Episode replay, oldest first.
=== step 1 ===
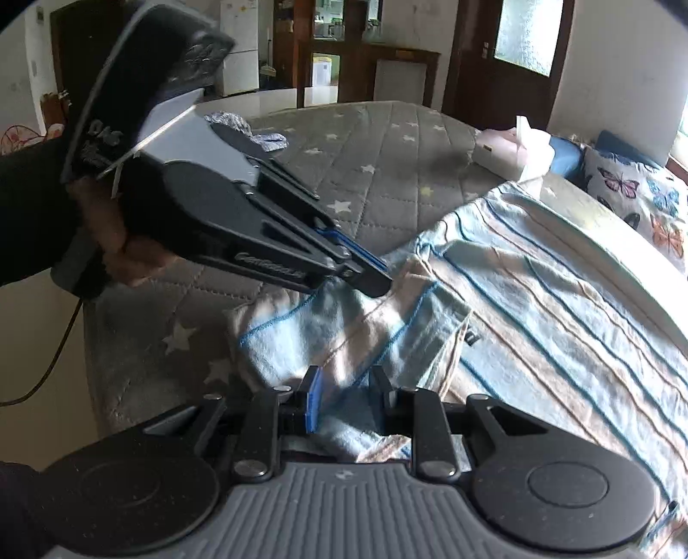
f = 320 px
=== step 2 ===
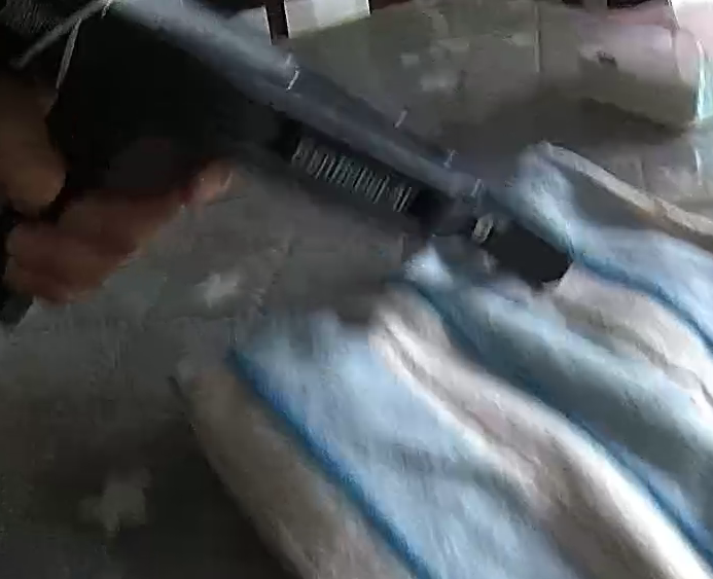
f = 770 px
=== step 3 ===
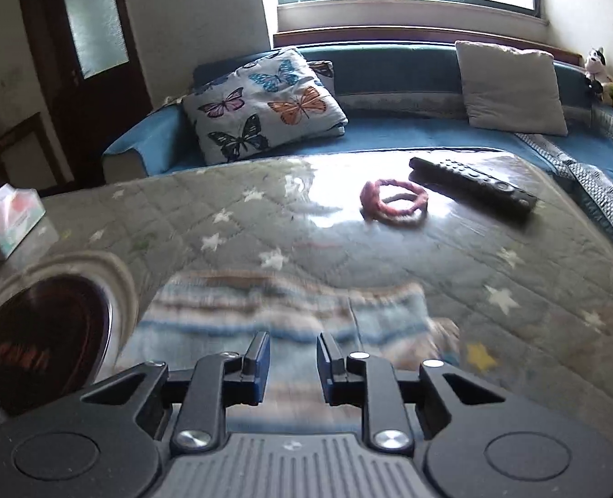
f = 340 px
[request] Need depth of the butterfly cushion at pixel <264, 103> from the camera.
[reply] 52.6 inches
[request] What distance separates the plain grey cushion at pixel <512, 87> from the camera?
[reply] 52.8 inches
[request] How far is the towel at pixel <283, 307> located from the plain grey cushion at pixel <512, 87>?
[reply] 69.8 inches
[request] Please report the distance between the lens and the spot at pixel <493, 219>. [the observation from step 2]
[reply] 9.0 inches
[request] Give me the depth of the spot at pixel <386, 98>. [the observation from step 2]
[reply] 20.1 inches
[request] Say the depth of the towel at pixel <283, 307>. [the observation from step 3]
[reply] 8.4 inches
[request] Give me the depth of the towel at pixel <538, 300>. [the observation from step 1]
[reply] 9.4 inches
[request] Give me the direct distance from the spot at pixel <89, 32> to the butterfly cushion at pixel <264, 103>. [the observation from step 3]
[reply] 71.3 inches
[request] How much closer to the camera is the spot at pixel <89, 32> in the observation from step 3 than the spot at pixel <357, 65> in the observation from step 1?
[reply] 22.9 inches
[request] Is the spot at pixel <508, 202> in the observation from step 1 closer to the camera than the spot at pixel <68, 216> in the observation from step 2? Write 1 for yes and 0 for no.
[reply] 0
